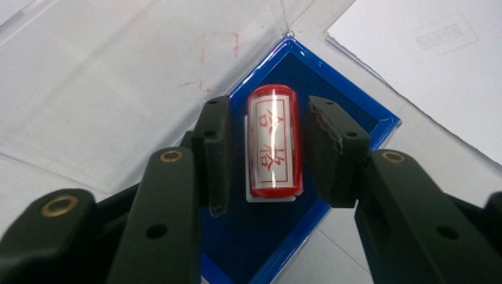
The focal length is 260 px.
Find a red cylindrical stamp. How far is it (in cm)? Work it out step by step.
Location: (274, 152)
Edge pixels: (271, 85), (276, 198)
Apparent size = sqrt((276 - 271)^2 + (198 - 85)^2) = 113 px
Physical size: about 4.6 cm
Distance from the camera = focal length * physical size / apparent size = 260 * 4.6 / 113 = 10.6 cm
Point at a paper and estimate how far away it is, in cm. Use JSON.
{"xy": [425, 44], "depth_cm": 17.0}
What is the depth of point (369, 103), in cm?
14.7
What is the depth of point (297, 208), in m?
0.135
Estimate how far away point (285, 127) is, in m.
0.105
